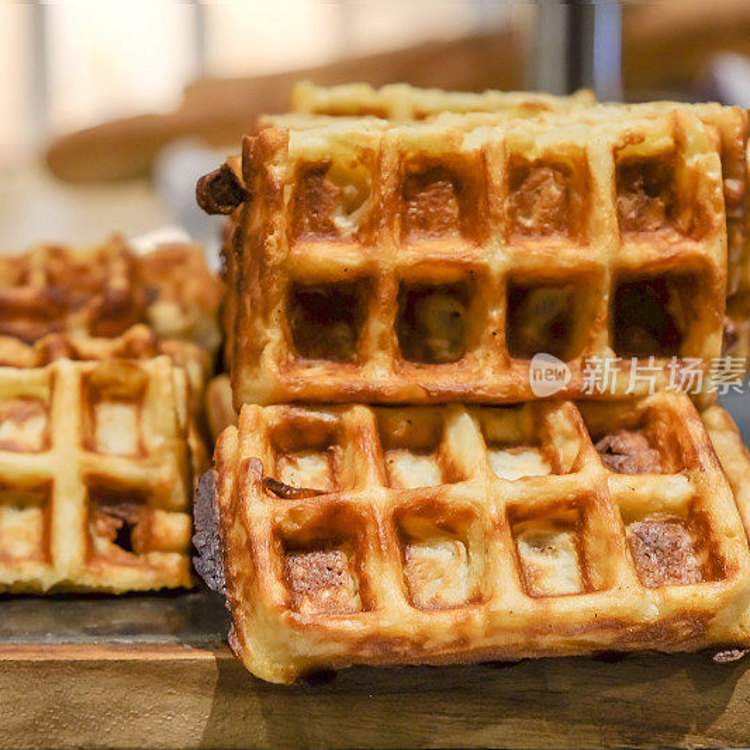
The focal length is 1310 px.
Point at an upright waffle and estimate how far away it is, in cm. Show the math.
Pixel: (479, 536)
Edges: (221, 536), (745, 541)
Size in the image = sqrt((745 - 221)**2 + (541 - 536)**2) = 524 px
True size ~ 11.5 cm
Depth = focal length * true size / size in the image = 1310 * 11.5 / 524 = 28.8 cm
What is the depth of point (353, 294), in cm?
31.4
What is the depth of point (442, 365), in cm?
31.3
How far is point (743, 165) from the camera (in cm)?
31.1
